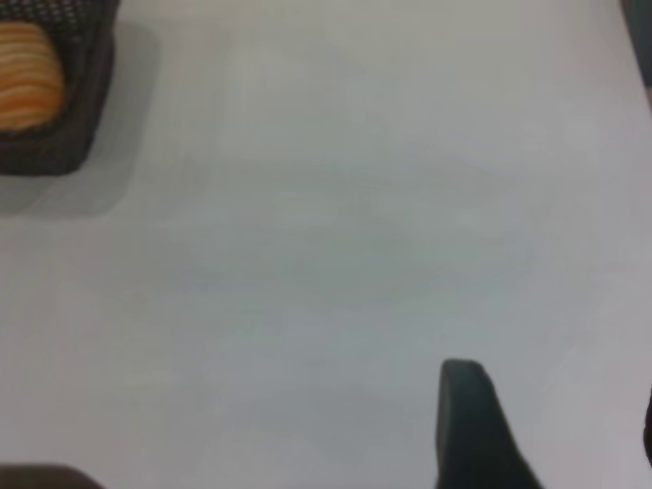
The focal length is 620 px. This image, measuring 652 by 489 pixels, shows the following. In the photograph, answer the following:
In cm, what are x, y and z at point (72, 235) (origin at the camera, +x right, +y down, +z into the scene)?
(-18.3, -1.0, 46.1)

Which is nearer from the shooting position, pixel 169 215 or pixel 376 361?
pixel 376 361

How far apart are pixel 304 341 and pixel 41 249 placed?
20.4cm

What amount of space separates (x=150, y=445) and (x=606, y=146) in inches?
16.42

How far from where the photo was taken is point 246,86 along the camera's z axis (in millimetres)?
525

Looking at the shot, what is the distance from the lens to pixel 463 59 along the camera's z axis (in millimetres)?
545

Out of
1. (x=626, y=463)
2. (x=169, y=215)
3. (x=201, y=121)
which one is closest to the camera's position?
(x=626, y=463)

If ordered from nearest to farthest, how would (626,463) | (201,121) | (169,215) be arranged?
(626,463), (169,215), (201,121)

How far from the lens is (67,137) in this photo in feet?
1.447

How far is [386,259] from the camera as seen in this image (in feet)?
1.516

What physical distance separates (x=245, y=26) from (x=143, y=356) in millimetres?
304

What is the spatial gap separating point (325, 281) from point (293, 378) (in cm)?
7.5

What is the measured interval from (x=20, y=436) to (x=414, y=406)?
0.838 feet

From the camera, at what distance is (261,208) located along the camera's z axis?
47.7 cm

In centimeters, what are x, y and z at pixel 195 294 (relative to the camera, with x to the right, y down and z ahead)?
(-9.0, 3.2, 44.5)

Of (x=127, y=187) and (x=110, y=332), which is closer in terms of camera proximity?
(x=110, y=332)

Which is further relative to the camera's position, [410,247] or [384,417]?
[410,247]

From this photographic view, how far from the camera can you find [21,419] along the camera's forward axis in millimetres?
405

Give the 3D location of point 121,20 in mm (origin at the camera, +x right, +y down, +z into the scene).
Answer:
(-175, -202, 550)

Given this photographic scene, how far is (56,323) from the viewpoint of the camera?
0.433 metres

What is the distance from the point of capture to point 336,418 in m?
0.412

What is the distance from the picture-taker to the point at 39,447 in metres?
0.398

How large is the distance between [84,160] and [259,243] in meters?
0.156
